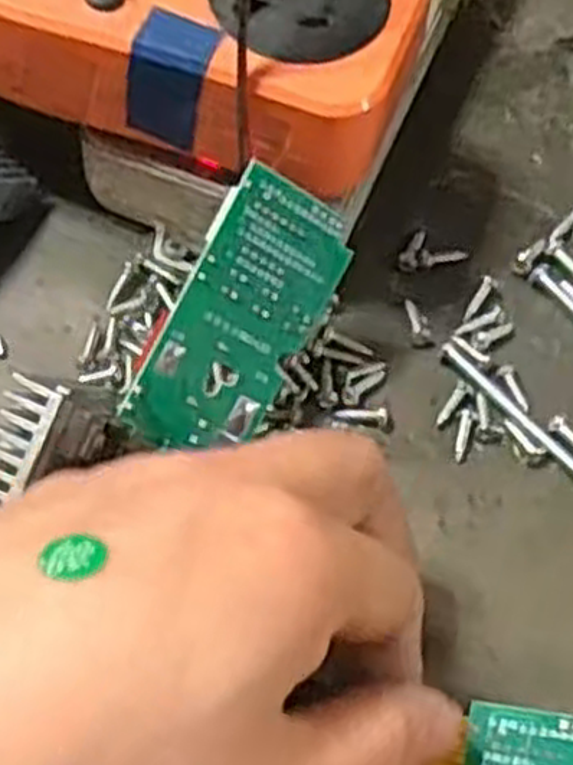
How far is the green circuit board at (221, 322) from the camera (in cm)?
24.6
